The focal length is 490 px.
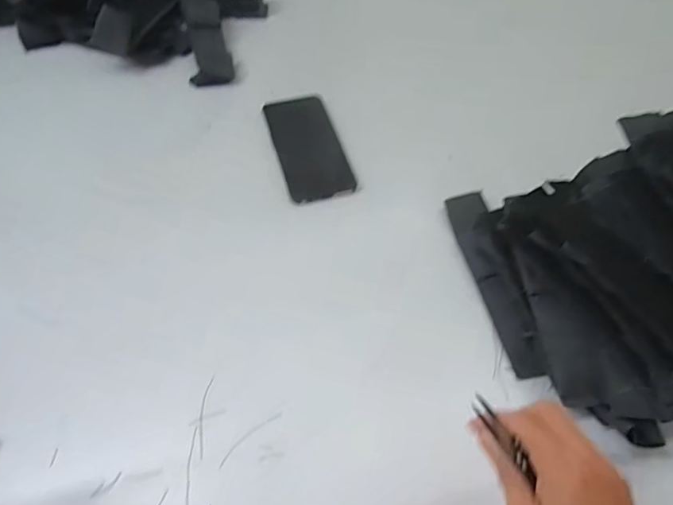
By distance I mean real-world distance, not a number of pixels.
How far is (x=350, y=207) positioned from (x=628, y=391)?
1.020 feet

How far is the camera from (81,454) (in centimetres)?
39.6

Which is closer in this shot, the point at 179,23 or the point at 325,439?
the point at 325,439

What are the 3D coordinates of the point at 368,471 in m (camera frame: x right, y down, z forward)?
(0.025, 0.170, 0.385)

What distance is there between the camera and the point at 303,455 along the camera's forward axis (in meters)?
0.392

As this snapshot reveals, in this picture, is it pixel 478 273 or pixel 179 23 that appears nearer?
pixel 478 273

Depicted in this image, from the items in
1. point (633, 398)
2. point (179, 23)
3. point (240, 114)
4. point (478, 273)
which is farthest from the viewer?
point (179, 23)

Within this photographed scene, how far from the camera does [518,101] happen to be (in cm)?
57.1

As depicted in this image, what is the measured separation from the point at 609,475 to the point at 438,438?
15.8cm

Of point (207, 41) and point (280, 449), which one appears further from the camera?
point (207, 41)

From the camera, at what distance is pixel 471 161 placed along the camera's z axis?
0.566 m

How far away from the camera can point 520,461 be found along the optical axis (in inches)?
10.52

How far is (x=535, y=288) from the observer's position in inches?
17.20

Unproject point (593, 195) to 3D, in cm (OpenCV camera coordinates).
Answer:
(23.2, -5.2, 44.6)

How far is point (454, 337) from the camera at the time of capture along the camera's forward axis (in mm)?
463

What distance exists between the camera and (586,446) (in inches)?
10.56

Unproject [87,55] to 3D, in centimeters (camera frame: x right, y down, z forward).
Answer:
(-35.5, -28.0, 69.4)

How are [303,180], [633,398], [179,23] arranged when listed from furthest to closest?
[179,23], [303,180], [633,398]

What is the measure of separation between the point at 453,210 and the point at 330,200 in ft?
0.436

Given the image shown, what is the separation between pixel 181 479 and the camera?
387 mm

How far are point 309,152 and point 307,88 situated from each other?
0.377 feet

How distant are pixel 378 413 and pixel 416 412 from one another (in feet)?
0.103

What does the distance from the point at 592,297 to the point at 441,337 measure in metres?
0.133
